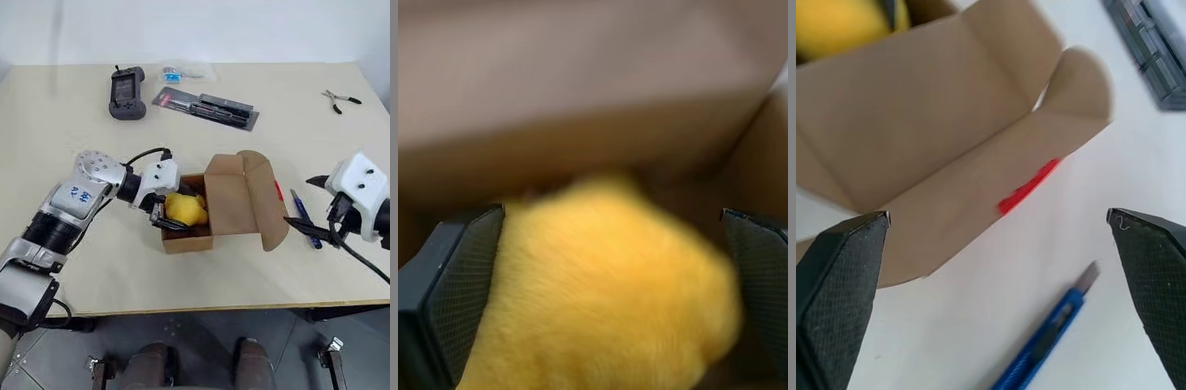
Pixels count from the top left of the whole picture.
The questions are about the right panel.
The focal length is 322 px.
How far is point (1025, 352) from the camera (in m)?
0.191
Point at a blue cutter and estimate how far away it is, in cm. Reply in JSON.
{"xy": [1044, 341], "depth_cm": 19.5}
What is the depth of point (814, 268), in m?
0.064
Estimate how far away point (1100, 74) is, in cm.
21.3
